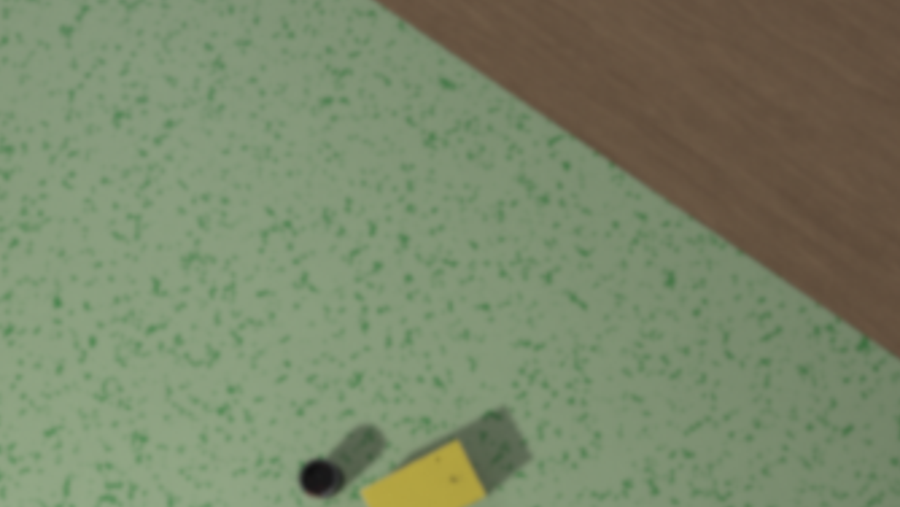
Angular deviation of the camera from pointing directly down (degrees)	18
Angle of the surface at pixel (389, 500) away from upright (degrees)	90
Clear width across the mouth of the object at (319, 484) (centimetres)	4.3
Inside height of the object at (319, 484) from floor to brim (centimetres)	5.7
